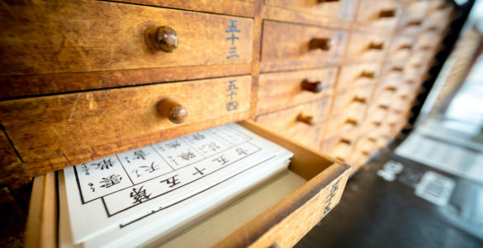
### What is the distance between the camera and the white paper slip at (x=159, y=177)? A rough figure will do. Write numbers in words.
Seven inches

